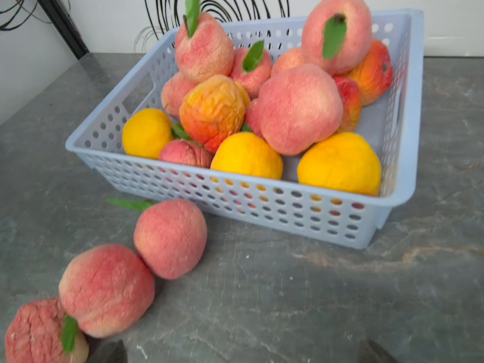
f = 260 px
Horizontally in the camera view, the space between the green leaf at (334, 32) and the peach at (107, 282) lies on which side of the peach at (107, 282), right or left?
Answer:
right
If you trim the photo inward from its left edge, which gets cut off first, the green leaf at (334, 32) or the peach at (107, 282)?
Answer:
the peach
